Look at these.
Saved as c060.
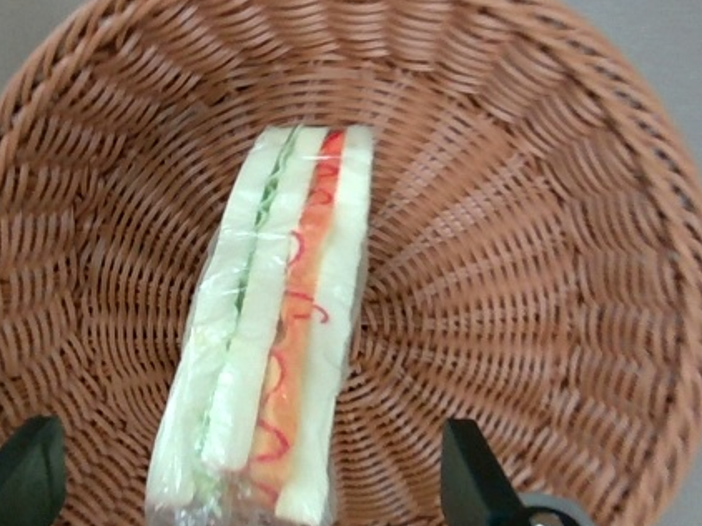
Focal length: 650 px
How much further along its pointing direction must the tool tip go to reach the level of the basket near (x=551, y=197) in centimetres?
~11.0 centimeters

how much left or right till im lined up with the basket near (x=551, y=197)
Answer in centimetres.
11.4 centimeters to the right

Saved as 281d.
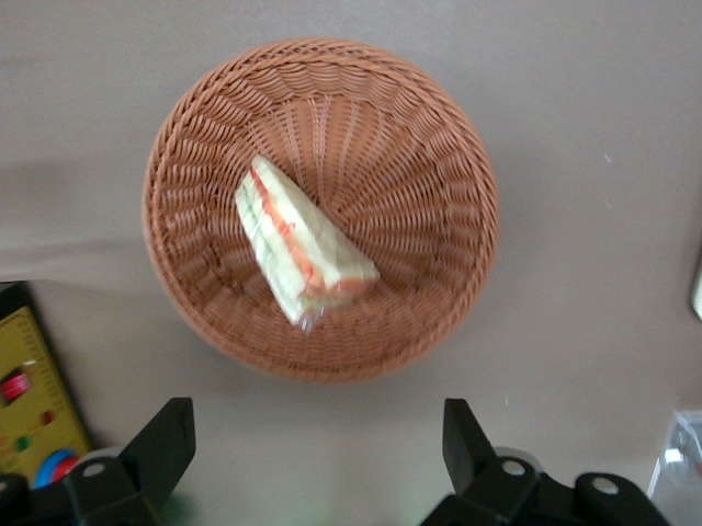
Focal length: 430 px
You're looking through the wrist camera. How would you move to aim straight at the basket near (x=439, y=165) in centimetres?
8.6 centimeters to the right, 10.6 centimeters up

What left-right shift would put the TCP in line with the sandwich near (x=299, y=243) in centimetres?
2.6 centimeters to the left

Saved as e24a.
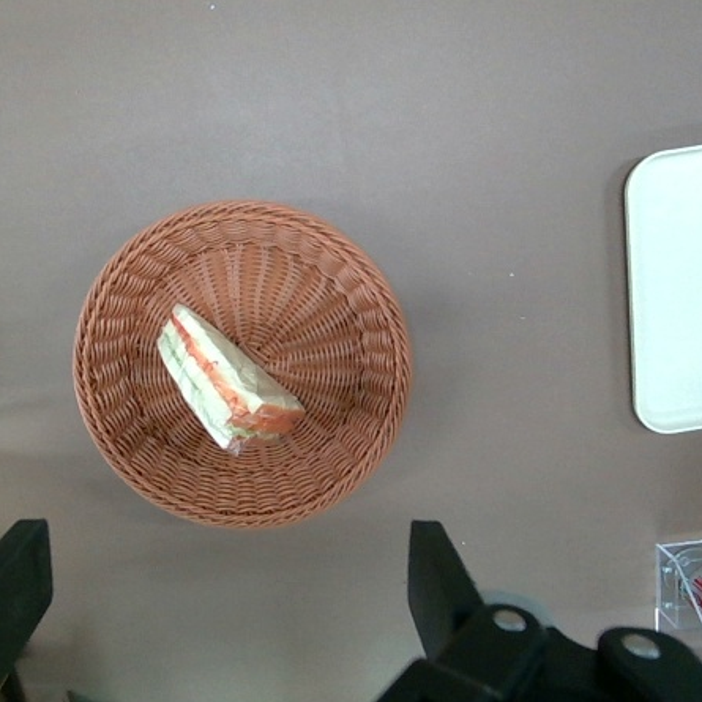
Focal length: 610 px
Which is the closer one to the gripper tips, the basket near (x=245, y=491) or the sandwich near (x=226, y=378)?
the sandwich

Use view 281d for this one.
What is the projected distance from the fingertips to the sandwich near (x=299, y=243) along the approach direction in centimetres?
~15.2 centimeters

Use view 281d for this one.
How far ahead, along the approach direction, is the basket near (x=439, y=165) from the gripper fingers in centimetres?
~22.1 centimeters

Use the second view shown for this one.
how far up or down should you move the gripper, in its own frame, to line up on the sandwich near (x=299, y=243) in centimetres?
4.6 centimeters up

